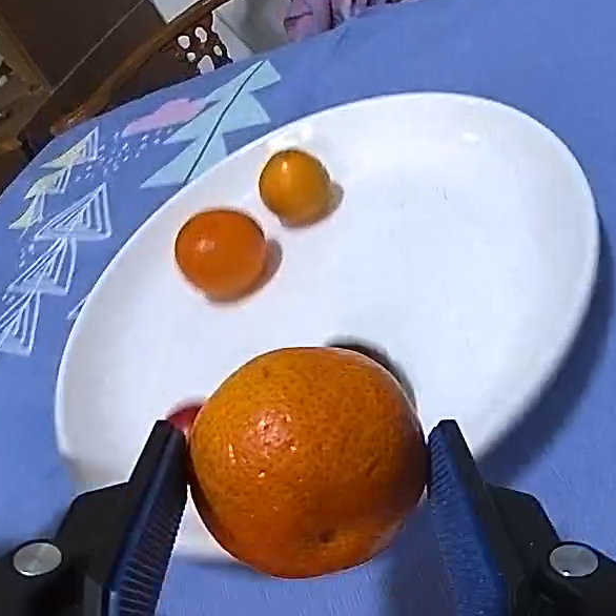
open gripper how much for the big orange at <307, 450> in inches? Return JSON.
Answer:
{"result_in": 1.6}
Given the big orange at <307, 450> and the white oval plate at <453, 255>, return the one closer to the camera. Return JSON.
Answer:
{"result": "big orange"}
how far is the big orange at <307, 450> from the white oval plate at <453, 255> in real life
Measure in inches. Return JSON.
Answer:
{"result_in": 7.6}
